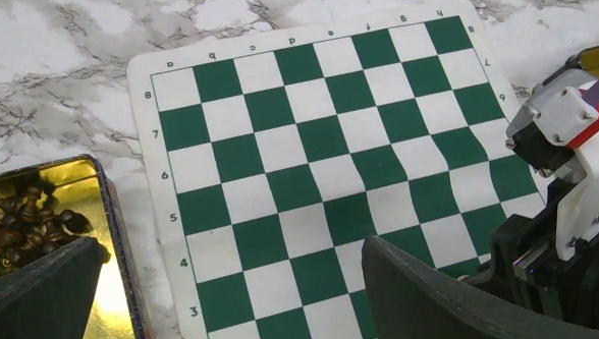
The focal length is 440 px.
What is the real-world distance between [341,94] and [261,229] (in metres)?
0.14

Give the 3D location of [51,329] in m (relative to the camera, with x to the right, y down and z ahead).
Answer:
(-0.063, 0.041, 0.103)

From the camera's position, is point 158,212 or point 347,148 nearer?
point 158,212

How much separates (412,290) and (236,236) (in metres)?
0.24

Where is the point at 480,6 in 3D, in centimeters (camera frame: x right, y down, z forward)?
(17.4, -15.8, 45.6)

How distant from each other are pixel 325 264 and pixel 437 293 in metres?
0.25

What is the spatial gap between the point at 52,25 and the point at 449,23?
0.37 m

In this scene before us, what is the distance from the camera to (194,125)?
14.40 inches

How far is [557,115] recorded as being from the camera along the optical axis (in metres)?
0.20

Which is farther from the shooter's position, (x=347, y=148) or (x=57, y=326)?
(x=347, y=148)

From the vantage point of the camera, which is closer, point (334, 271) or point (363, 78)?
point (334, 271)

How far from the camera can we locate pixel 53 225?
1.010 feet

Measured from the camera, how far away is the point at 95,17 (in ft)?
1.27

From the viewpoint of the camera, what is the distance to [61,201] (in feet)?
1.06

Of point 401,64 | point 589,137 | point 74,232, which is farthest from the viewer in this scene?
point 401,64

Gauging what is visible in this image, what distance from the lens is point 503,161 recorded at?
1.302 ft

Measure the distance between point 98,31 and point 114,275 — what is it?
21.9 cm

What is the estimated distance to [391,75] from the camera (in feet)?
1.35

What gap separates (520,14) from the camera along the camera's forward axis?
1.507ft

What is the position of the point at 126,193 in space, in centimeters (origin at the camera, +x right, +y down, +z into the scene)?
(-13.7, 1.9, 33.8)

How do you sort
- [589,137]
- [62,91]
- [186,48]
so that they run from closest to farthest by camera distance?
[589,137], [62,91], [186,48]

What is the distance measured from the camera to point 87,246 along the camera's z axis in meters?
0.13

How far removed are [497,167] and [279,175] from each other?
0.19 m
